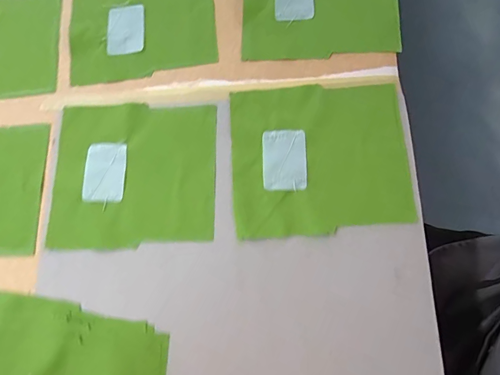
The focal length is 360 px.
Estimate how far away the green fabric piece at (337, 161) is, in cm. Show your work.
Edge pixels: (232, 161), (408, 161)
True span ~ 17.2 cm
Apparent span = 408 - 232 = 176 px
Distance = focal length * true span / apparent span = 360 * 17.2 / 176 = 35.2 cm
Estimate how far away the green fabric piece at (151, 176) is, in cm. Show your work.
Edge pixels: (54, 177), (215, 177)
True span ~ 16.2 cm
Apparent span = 215 - 54 = 161 px
Distance = focal length * true span / apparent span = 360 * 16.2 / 161 = 36.2 cm
